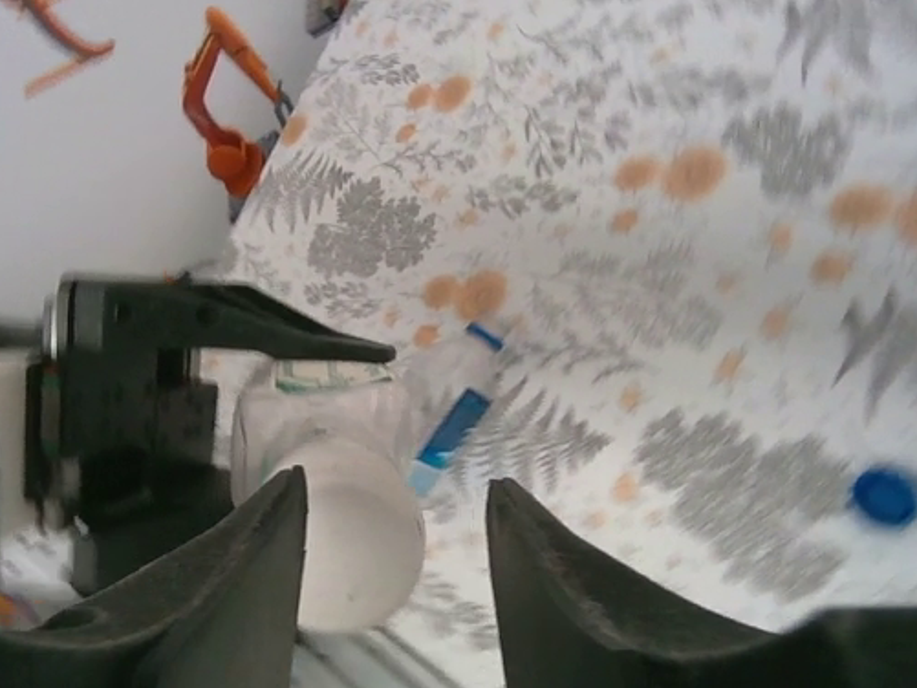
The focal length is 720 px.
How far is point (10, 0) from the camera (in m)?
0.653
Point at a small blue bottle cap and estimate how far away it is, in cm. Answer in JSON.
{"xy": [886, 494], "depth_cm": 36.1}
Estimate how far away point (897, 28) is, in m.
0.434
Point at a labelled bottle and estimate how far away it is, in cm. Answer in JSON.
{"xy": [460, 388], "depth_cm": 54.7}
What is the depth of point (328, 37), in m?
0.884
